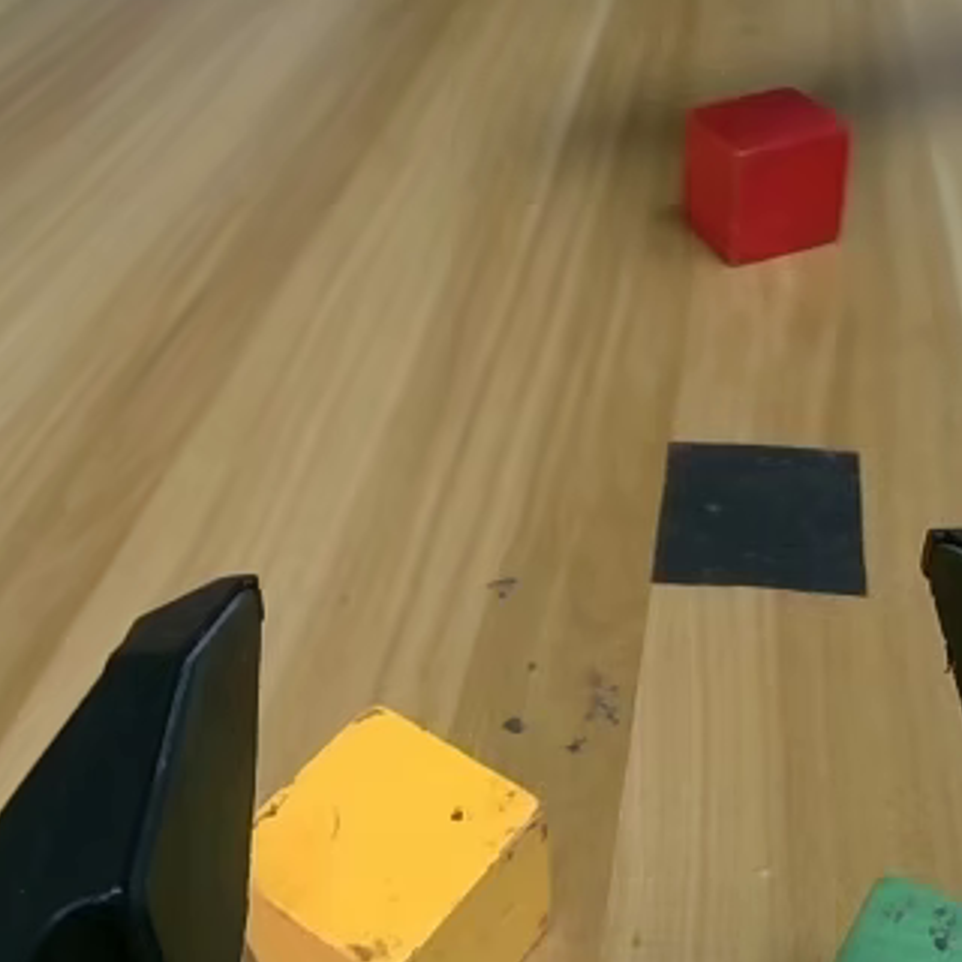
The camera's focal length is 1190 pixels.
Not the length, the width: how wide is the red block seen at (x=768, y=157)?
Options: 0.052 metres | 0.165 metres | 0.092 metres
0.052 metres
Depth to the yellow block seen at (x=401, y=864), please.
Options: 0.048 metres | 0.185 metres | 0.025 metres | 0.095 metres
0.185 metres
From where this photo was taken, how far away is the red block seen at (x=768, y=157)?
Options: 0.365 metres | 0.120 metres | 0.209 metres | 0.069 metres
0.365 metres
